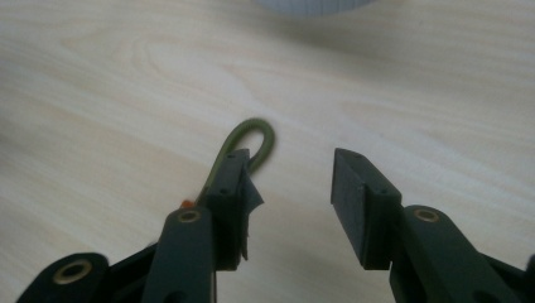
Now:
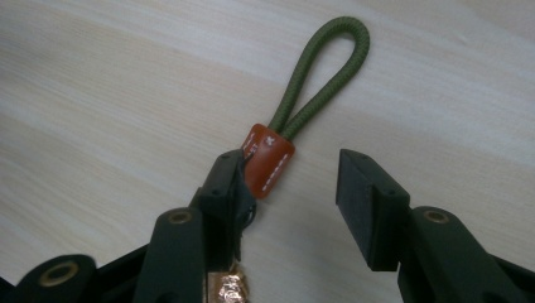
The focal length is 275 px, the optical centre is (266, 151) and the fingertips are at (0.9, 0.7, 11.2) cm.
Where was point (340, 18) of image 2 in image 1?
[253, 117]
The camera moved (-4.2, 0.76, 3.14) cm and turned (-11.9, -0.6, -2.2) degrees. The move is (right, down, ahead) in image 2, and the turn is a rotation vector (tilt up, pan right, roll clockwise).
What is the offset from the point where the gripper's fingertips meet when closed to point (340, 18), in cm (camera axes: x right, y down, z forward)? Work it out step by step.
Same point in image 1: (253, 117)
Lens distortion: small
Corrected for the turn = (253, 117) rotated by (11.9, 0.6, 2.2) degrees = (258, 56)
Parallax in x = 258 - 340 = -82 px
Pixels from centre = 258 - 266 = -8 px
Depth = (focal length × move right - pixels from centre × move ahead) / parallax = (275 × (-4.2) - (-8) × 3.14) / (-82) = (-1155 - (-25.12)) / (-82) = -1129.88 / (-82) = 13.8 cm
Right of the camera = (x - centre x) × depth / focal length = (340 - 266) × 13.8 / 275 = 3.7 cm
Down from the camera = (y - centre y) × depth / focal length = (18 - 151) × 13.8 / 275 = -6.7 cm
From the fingertips = (right, down, depth) - fingertips = (3.7, -6.7, 13.8) - (0.9, 0.7, 11.2) = (2.8, -7.4, 2.6) cm
Between the fingers? no
